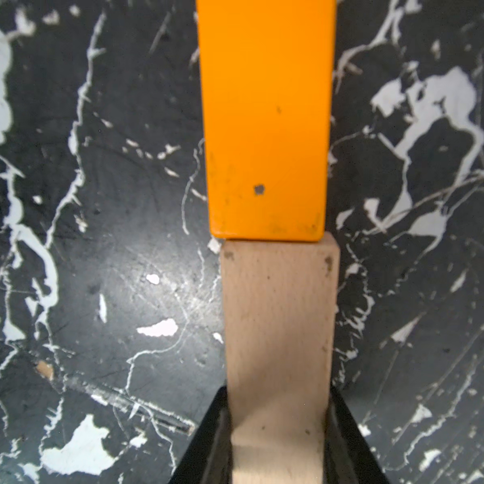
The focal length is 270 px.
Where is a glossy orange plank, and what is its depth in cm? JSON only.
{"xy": [265, 122], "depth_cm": 5.8}
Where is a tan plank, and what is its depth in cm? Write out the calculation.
Position in the image: (277, 319)
Opposite edges: (226, 364), (331, 358)
Span in the image = √((331 − 226)² + (364 − 358)²) = 105 px
Real span ≈ 2.8 cm
Distance from the camera = focal length × real span ÷ span in the image = 270 × 2.8 ÷ 105 = 7.2 cm
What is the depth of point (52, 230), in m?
0.088
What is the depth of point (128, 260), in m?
0.088
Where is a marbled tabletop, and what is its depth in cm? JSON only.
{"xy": [72, 251], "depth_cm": 8.9}
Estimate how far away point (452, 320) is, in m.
0.085
